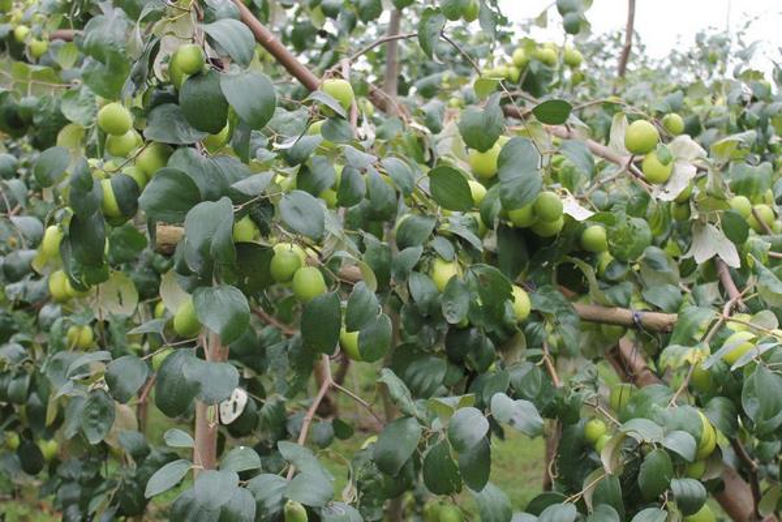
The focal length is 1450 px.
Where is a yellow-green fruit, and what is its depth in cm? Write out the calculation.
Location: (705, 439)
Edge pixels: (701, 411), (705, 457)
Size in pixels = √((705 − 701)² + (457 − 411)²) = 46 px
Physical size ≈ 4.4 cm
Distance from the camera = focal length × physical size / size in pixels = 1450 × 4.4 / 46 = 138.7 cm
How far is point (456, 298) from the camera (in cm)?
139.3
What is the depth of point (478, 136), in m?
1.41
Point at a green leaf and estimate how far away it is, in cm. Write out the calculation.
Location: (519, 174)
Edge pixels: (516, 208), (520, 138)
Size in pixels = √((520 − 516)² + (208 − 138)²) = 70 px
Physical size ≈ 6.6 cm
Distance from the camera = focal length × physical size / size in pixels = 1450 × 6.6 / 70 = 136.7 cm
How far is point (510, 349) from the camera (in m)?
1.50
